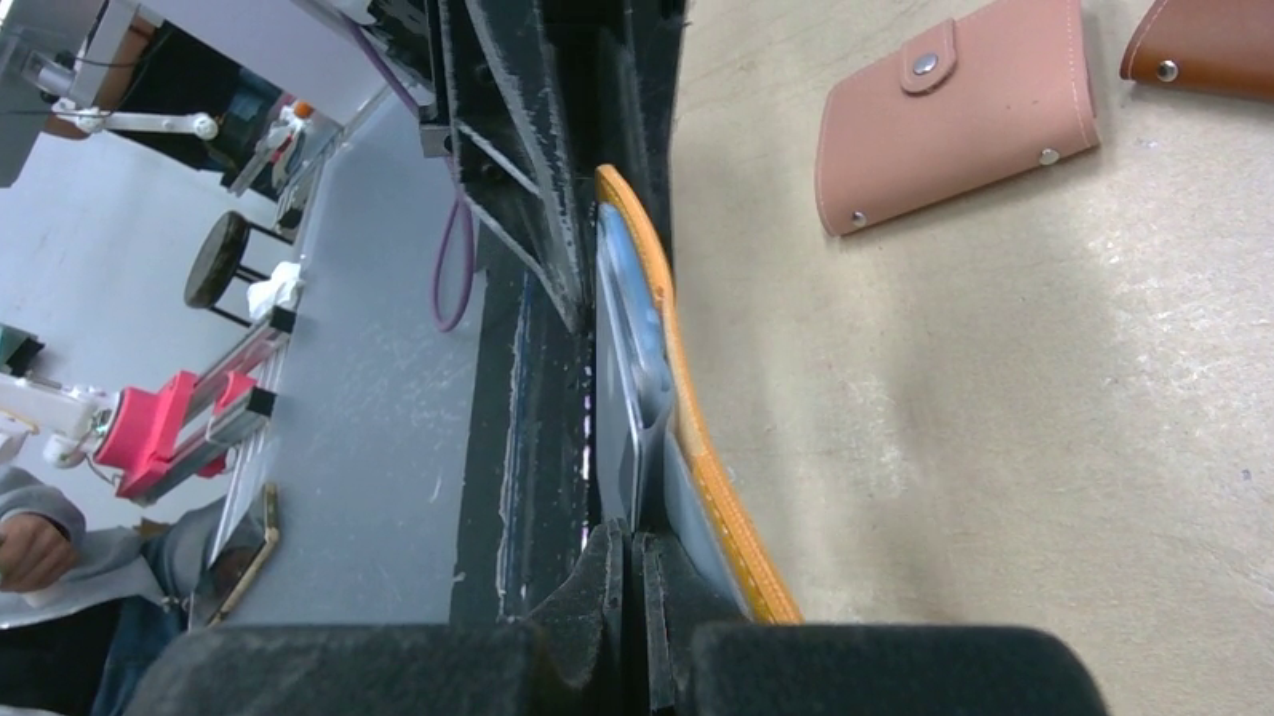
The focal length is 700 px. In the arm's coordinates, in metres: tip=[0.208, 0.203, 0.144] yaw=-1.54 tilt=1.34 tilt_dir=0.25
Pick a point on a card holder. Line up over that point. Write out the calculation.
Card holder: at (959, 112)
Spot straight below the gripper: (903, 644)
Error right in the image ≈ 0.073 m
Error up in the image ≈ 0.181 m
Image right, in the arm's axes = (cos(yaw), sin(yaw)) = (cos(-1.54), sin(-1.54)) = (0.031, -1.000)
Image up, in the arm's axes = (-sin(yaw), cos(yaw)) = (1.000, 0.031)
Move = error right · image right + error up · image up = 0.073 · (0.031, -1.000) + 0.181 · (1.000, 0.031) = (0.183, -0.067) m
Target = tip + move = (0.208, 0.203) + (0.183, -0.067) = (0.391, 0.136) m
Length of the move = √(0.183² + (-0.067)²) = 0.195 m
Lined up before moving (within 0.02 m)? 0.195 ≥ 0.02, so no
